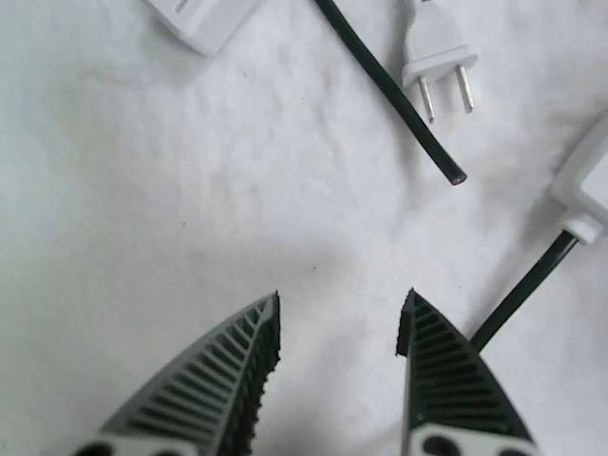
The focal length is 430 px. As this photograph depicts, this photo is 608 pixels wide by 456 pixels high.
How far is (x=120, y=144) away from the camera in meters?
0.16

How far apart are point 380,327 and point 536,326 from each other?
5.1 cm

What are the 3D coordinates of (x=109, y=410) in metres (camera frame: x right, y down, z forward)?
(-0.078, 0.072, 0.172)

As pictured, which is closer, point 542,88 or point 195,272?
point 542,88

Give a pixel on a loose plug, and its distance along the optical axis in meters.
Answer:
(439, 47), 0.132 meters

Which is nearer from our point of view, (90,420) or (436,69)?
(436,69)

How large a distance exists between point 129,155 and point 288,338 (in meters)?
0.09

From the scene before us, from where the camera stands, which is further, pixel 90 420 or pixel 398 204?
pixel 90 420

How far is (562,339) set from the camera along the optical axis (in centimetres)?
14.2

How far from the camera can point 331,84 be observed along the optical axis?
14.8cm

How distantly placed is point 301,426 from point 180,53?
14.3 cm

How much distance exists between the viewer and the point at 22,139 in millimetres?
170

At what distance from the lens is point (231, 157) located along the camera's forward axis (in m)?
0.16

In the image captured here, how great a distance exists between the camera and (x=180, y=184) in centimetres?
16.0

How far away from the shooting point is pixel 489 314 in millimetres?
144

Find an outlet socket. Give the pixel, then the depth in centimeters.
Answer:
[591, 180], 12.1 centimeters

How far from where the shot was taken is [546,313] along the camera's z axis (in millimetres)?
142

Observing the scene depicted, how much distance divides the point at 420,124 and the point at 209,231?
83 mm

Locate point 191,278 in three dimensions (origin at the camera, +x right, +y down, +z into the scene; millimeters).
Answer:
(-43, 18, 162)
